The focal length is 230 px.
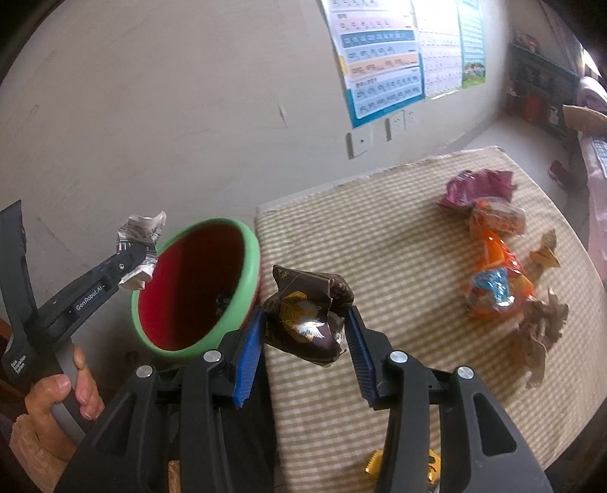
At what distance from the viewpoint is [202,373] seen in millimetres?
65

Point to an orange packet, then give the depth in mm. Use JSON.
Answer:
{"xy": [497, 280], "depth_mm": 160}

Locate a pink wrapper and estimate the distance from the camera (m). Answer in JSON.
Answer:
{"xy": [478, 186], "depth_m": 0.245}

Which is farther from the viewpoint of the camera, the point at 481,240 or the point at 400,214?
the point at 400,214

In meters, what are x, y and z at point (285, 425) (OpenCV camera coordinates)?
(-0.019, 0.175, 0.193)

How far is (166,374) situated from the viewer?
6.9 cm

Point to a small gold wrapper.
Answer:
(546, 254)

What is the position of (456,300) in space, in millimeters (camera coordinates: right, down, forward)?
(171, 51, 219)

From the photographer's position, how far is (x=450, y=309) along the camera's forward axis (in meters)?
0.22

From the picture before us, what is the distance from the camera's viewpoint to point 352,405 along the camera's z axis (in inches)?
7.52

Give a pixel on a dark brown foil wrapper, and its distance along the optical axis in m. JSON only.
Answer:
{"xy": [307, 322], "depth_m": 0.108}

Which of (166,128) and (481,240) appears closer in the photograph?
(481,240)

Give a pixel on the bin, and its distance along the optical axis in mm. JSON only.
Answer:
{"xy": [250, 273], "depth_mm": 273}

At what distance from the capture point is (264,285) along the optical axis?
29.6cm

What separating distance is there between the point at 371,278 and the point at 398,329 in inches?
2.70

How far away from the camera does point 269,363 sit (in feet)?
0.78

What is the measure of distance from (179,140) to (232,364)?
1.508 feet

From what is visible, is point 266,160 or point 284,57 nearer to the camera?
point 284,57

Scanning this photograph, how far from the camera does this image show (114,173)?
1.075 ft

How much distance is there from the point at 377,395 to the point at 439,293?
0.21m

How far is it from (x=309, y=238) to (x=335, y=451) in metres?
0.27

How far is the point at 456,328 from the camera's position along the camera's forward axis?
7.96 inches

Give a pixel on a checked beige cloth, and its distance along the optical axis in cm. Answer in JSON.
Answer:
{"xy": [398, 265], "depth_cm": 26.3}
